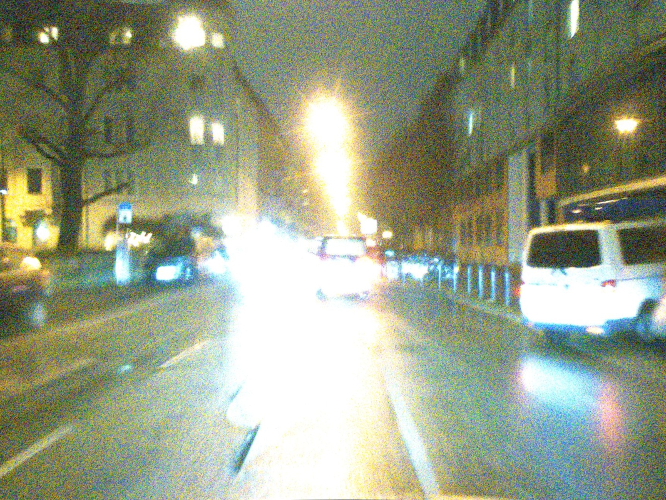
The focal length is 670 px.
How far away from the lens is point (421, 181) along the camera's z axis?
45076 mm

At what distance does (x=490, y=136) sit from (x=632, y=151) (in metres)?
27.6

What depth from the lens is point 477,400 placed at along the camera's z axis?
7.06m

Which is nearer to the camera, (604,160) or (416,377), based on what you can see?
(416,377)

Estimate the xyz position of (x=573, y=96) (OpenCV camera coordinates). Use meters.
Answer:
(9.91, -6.05, 27.49)

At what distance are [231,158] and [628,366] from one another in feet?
146

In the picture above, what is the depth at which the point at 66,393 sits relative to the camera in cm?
717

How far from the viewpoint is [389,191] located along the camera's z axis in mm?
35981

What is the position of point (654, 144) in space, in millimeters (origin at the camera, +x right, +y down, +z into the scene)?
(10392, -3249, 21559)

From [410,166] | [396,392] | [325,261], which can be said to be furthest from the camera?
[410,166]

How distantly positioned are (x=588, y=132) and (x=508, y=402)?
21988 mm

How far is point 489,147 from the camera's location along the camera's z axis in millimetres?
49896

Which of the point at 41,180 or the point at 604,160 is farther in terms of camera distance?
the point at 41,180

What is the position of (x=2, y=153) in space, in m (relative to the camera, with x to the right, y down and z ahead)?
(-24.85, -6.93, 50.94)

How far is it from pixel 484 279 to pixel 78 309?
11570 mm

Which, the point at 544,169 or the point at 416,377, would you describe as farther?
the point at 544,169

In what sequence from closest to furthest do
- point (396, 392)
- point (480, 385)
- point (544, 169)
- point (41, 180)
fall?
point (396, 392) → point (480, 385) → point (544, 169) → point (41, 180)

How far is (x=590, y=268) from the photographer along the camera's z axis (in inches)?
402

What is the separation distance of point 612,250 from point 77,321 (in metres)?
10.3

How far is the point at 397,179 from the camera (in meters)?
35.8

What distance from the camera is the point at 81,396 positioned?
6.86 m

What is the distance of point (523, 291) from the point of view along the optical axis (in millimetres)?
11201

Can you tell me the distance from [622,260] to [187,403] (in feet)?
22.3
